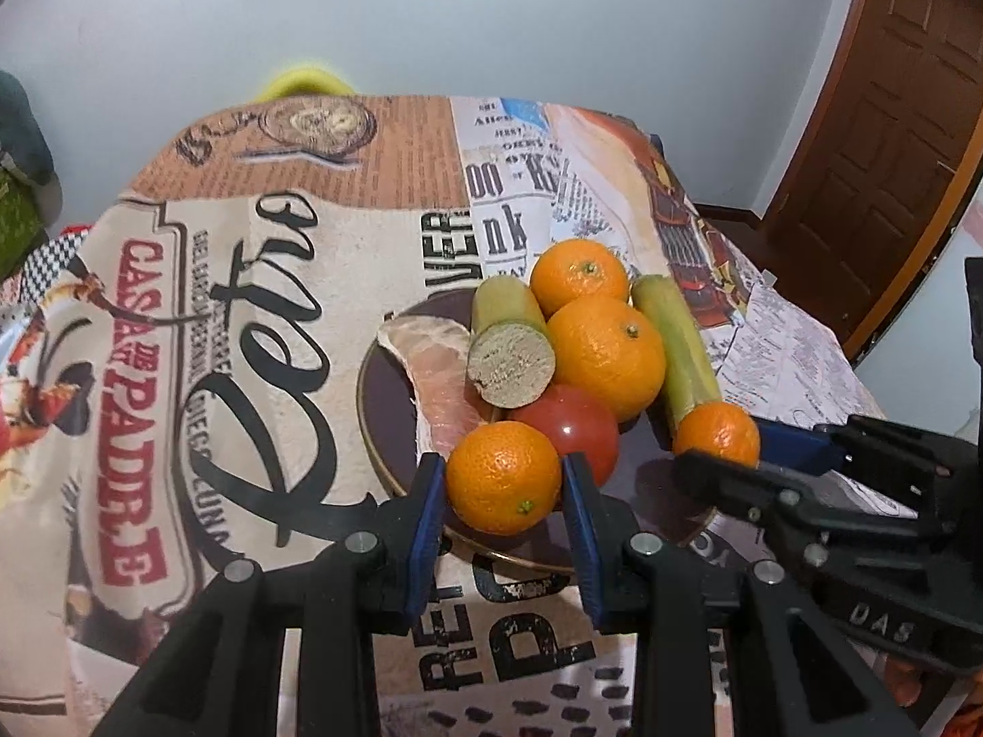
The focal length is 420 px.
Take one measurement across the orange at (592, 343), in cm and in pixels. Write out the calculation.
Real size ≈ 6.3 cm
Edges: (552, 317), (660, 387)
Apparent size = √((660 − 552)² + (387 − 317)²) = 129 px
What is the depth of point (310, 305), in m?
0.237
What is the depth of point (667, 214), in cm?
37.6
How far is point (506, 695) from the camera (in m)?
0.119
